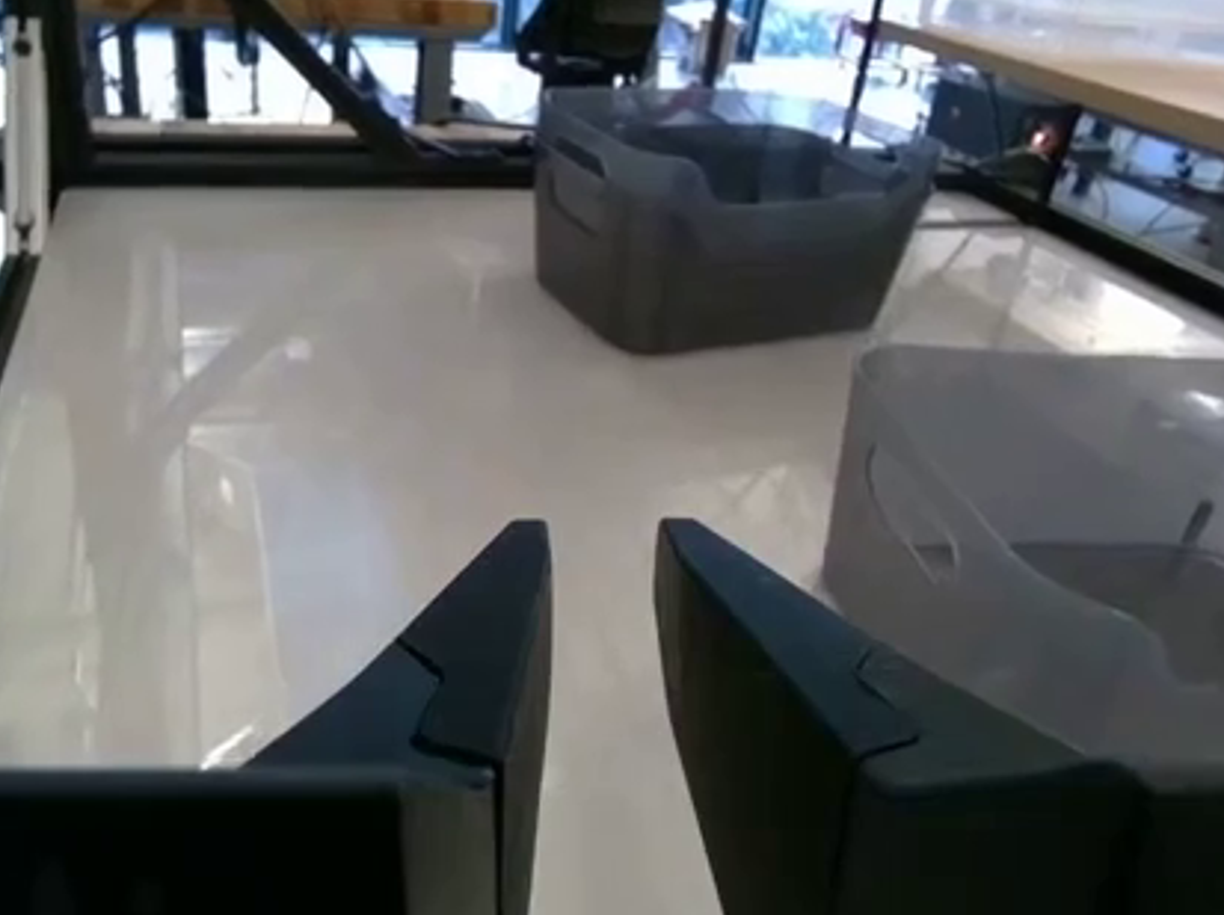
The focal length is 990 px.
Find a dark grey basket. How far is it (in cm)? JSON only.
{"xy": [727, 226], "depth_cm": 45.8}
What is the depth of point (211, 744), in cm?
26.2
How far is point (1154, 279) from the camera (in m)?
0.70
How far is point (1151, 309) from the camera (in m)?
0.64
